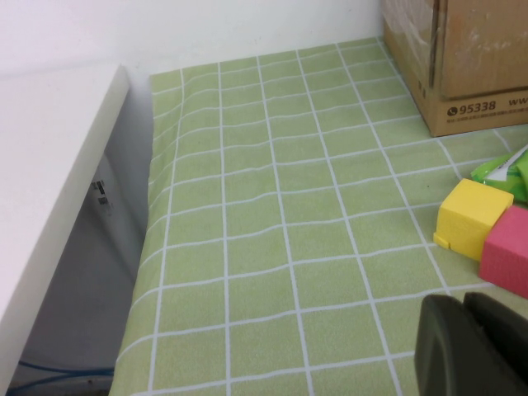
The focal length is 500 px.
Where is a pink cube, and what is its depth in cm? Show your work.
Position in the image: (505, 253)
Endpoints: (503, 214), (503, 287)
Span in pixels = 287 - 214 = 73 px
Real span: about 4.8 cm
Depth = focal length * real span / span in pixels = 500 * 4.8 / 73 = 32.9 cm
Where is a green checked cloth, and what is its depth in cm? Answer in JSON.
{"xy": [301, 177], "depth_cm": 44.8}
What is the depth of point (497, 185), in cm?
36.7
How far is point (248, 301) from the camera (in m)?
0.353
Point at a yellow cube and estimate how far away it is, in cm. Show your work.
Position in the image: (473, 206)
Endpoints: (450, 249), (487, 185)
Span in pixels = sqrt((487 - 450)^2 + (249 - 185)^2) = 74 px
Real span: about 5.1 cm
Depth = focal length * real span / span in pixels = 500 * 5.1 / 74 = 34.5 cm
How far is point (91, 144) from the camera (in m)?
0.525
